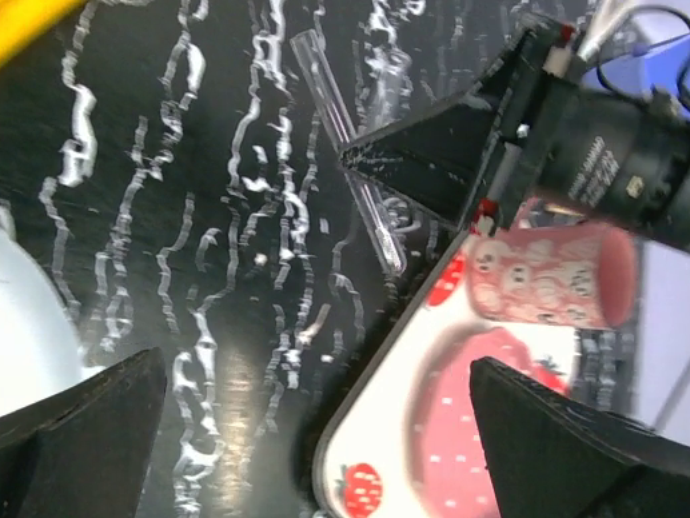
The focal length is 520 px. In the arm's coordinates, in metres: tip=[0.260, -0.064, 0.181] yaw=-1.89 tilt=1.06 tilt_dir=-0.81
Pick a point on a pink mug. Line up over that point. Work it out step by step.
Pink mug: at (569, 277)
Going straight down, the gripper lands at: (116, 331)
Gap right in the picture ≈ 0.312 m
Gap up in the picture ≈ 0.038 m
Picture right, in the arm's axes = (cos(yaw), sin(yaw)) = (cos(-1.89), sin(-1.89)) = (-0.314, -0.949)
Picture up, in the arm's axes = (-sin(yaw), cos(yaw)) = (0.949, -0.314)
Move = gap right × picture right + gap up × picture up = 0.312 × (-0.314, -0.949) + 0.038 × (0.949, -0.314) = (-0.062, -0.308) m
Goal = tip + move = (0.260, -0.064) + (-0.062, -0.308) = (0.198, -0.372) m
Length of the move = √((-0.062)² + (-0.308)²) = 0.314 m
Lined up before the move (within 0.02 m)? 0.314 ≥ 0.02, so no
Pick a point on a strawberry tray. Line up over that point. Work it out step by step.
Strawberry tray: at (399, 474)
Going straight down, the gripper lands at: (116, 331)
Gap right in the picture ≈ 0.231 m
Gap up in the picture ≈ -0.126 m
Picture right, in the arm's axes = (cos(yaw), sin(yaw)) = (cos(-1.89), sin(-1.89)) = (-0.314, -0.949)
Picture up, in the arm's axes = (-sin(yaw), cos(yaw)) = (0.949, -0.314)
Move = gap right × picture right + gap up × picture up = 0.231 × (-0.314, -0.949) + (-0.126) × (0.949, -0.314) = (-0.192, -0.180) m
Goal = tip + move = (0.260, -0.064) + (-0.192, -0.180) = (0.068, -0.244) m
Length of the move = √((-0.192)² + (-0.180)²) = 0.263 m
Lined up before the move (within 0.02 m)? 0.263 ≥ 0.02, so no
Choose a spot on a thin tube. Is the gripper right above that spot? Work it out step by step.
Thin tube: at (307, 50)
Going straight down, the gripper lands at: (116, 331)
Gap right in the picture ≈ 0.126 m
Gap up in the picture ≈ 0.192 m
Picture right, in the arm's axes = (cos(yaw), sin(yaw)) = (cos(-1.89), sin(-1.89)) = (-0.314, -0.949)
Picture up, in the arm's axes = (-sin(yaw), cos(yaw)) = (0.949, -0.314)
Move = gap right × picture right + gap up × picture up = 0.126 × (-0.314, -0.949) + 0.192 × (0.949, -0.314) = (0.143, -0.180) m
Goal = tip + move = (0.260, -0.064) + (0.143, -0.180) = (0.403, -0.244) m
Length of the move = √(0.143² + (-0.180)²) = 0.230 m
Lined up (within 0.02 m)? 0.230 ≥ 0.02, so no
